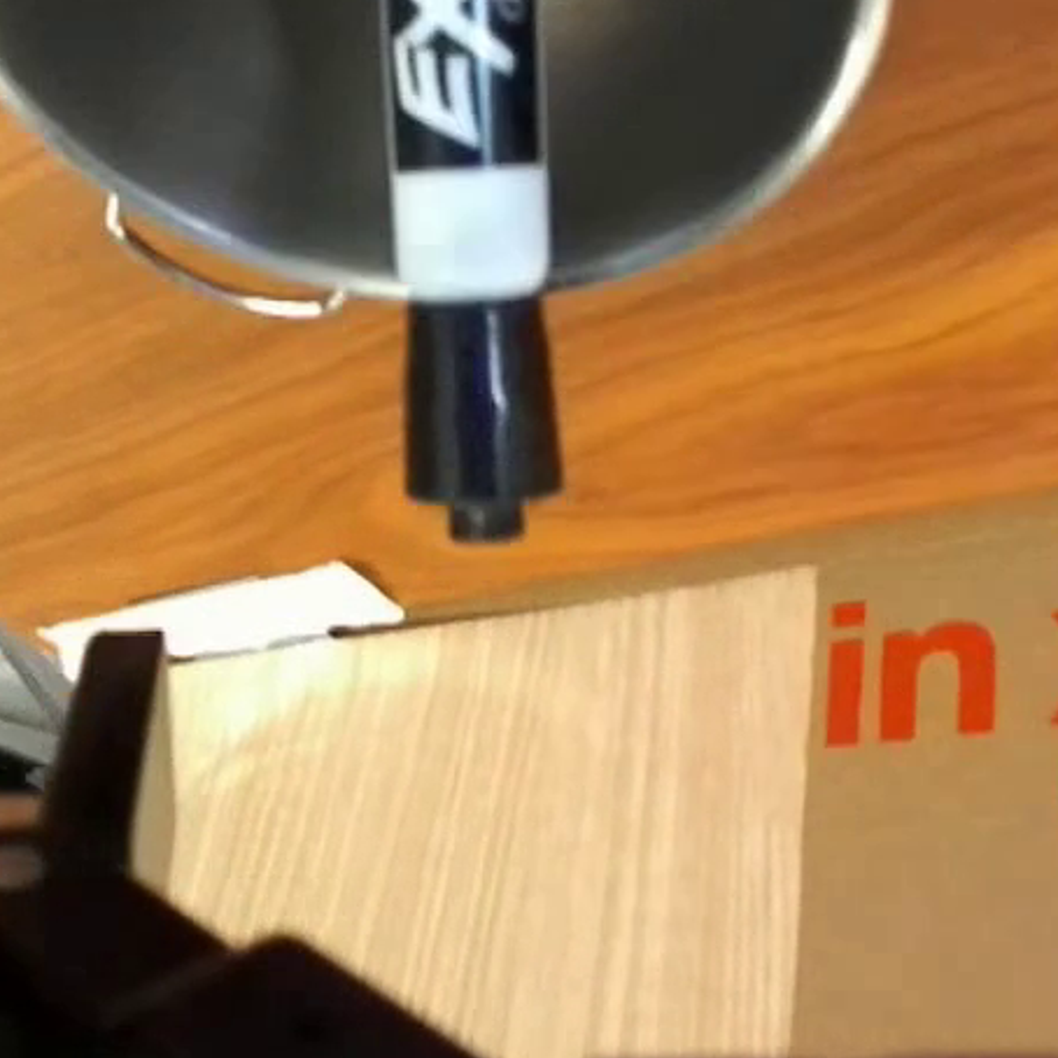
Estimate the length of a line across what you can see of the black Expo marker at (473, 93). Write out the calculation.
Real size ≈ 1.6 cm
Edge pixels: (387, 97), (538, 91)
Apparent size = √((538 - 387)² + (97 - 91)²) = 151 px
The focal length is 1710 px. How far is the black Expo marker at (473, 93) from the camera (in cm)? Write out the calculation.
Distance from the camera = focal length × real size / apparent size = 1710 × 1.6 / 151 = 18.1 cm
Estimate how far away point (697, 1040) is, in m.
0.318
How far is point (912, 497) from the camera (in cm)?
33.9
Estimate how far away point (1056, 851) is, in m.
0.294
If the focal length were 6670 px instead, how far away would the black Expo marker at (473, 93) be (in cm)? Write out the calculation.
Distance from the camera = focal length × real size / apparent size = 6670 × 1.6 / 151 = 70.7 cm
